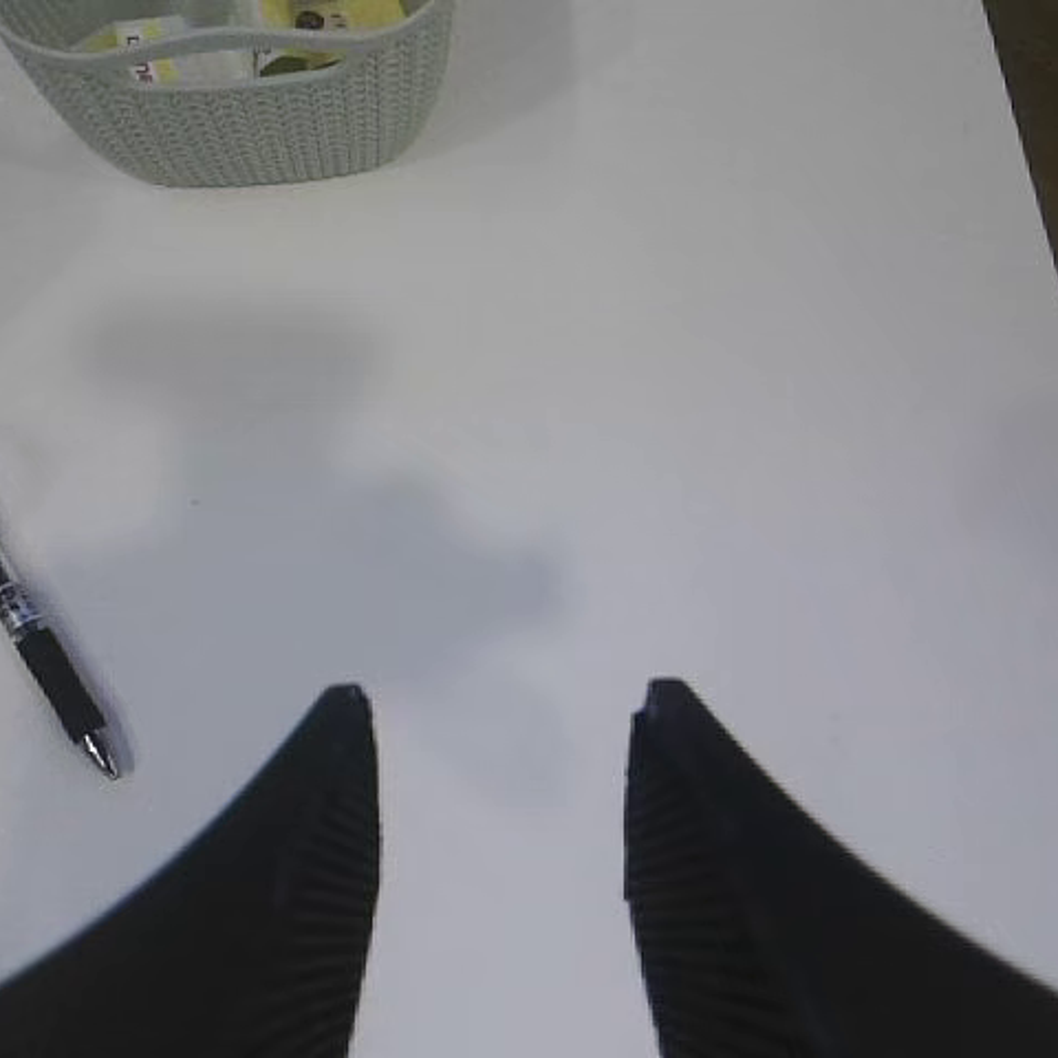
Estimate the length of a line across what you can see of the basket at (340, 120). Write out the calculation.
Real span ≈ 13.0 cm
Edge pixels: (42, 93), (437, 93)
Apparent span = 437 − 42 = 395 px
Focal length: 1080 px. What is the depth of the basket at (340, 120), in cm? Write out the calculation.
Distance = focal length × real span ÷ apparent span = 1080 × 13.0 ÷ 395 = 35.5 cm
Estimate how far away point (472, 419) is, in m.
0.392
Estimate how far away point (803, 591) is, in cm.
37.8
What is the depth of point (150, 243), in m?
0.407
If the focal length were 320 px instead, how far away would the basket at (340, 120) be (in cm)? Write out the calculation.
Distance = focal length × real span ÷ apparent span = 320 × 13.0 ÷ 395 = 10.5 cm
